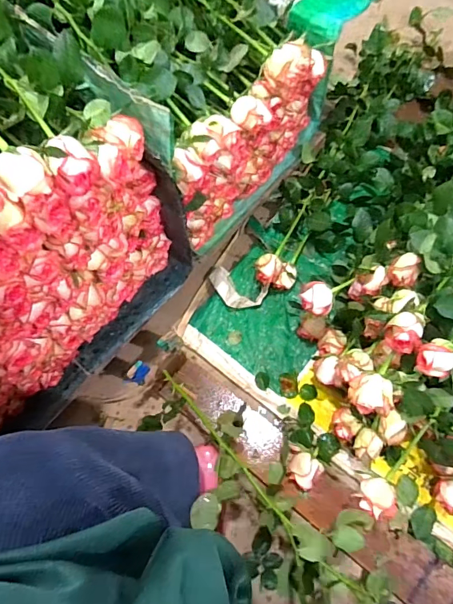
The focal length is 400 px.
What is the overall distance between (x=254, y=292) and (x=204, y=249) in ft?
0.427

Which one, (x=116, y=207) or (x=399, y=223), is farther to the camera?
(x=399, y=223)

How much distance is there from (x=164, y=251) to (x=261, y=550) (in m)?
0.498

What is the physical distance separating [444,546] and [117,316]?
2.075ft

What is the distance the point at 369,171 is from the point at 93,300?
0.608 meters

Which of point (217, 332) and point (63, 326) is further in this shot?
point (217, 332)

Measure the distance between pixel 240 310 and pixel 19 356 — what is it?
1.257 feet

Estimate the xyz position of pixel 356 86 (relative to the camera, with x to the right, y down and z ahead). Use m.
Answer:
(0.315, -0.515, 0.967)

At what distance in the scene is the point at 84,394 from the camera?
727 millimetres

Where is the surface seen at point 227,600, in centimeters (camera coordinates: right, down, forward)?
(0.1, 17.2, 22.7)

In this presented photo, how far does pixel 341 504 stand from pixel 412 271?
37.3 cm

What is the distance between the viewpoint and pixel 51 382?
2.128 feet

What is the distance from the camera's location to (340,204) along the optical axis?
841mm

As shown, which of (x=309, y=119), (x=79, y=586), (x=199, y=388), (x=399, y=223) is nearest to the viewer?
(x=79, y=586)

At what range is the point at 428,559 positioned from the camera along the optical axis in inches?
22.75

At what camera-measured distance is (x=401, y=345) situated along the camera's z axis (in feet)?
1.711

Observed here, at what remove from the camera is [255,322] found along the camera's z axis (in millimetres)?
760

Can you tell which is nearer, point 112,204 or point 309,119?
point 112,204

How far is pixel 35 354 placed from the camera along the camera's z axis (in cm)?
53.9

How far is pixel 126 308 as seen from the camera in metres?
0.704

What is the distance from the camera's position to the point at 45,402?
2.157 feet

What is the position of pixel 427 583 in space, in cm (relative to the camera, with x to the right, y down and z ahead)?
(29.8, 41.7, 56.5)

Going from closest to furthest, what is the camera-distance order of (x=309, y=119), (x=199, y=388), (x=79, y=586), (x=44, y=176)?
1. (x=79, y=586)
2. (x=44, y=176)
3. (x=199, y=388)
4. (x=309, y=119)
